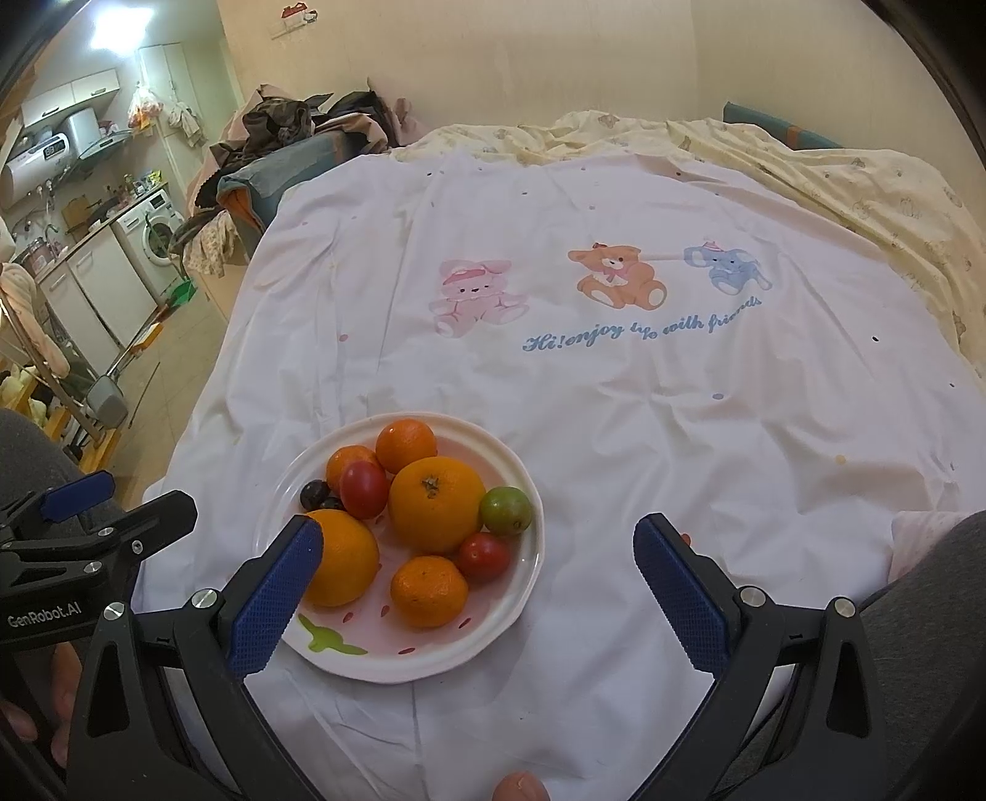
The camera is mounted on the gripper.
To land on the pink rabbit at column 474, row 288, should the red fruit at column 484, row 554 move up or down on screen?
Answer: up
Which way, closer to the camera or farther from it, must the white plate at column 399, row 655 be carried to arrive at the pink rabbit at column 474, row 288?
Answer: farther
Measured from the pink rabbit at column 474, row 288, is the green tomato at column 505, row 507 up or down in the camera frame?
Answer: down
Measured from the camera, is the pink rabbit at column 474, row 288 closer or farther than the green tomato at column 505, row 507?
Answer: farther
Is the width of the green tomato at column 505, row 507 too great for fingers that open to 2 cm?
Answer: yes
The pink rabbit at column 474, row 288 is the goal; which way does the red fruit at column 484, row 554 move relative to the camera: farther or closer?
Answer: farther
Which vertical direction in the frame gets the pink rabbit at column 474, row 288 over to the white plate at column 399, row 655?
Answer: down
